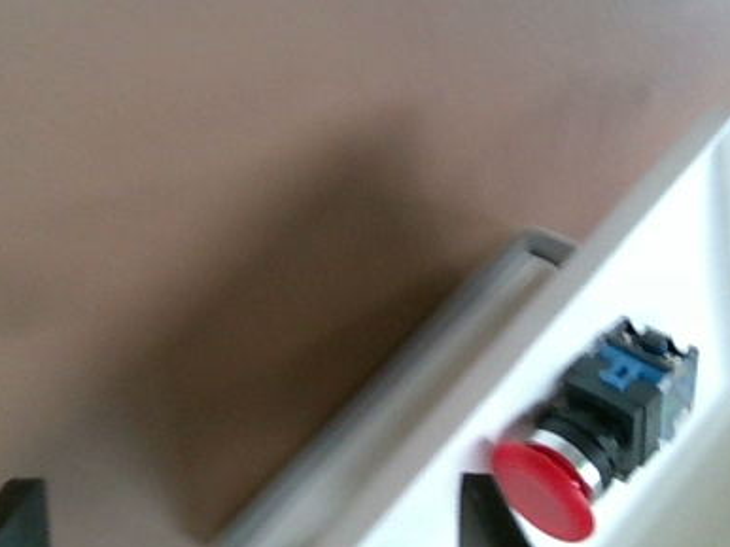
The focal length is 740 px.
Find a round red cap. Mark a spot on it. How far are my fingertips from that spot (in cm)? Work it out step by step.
Where the fingertips would meet: pixel (256, 495), depth: about 16.4 cm
Round red cap: pixel (538, 479), depth: about 28.5 cm
Forward = object depth - fingertip depth = 28.5 - 16.4 = 12.1 cm
Right of the fingertips: about 10.2 cm
Down from the fingertips: about 4.0 cm
Straight-line distance = sqrt(forward^2 + right^2 + down^2) = sqrt(12.1^2 + 10.2^2 + 4.0^2) = 16.3 cm
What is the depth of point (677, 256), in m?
0.330
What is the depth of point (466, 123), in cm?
41.0
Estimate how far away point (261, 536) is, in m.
0.402
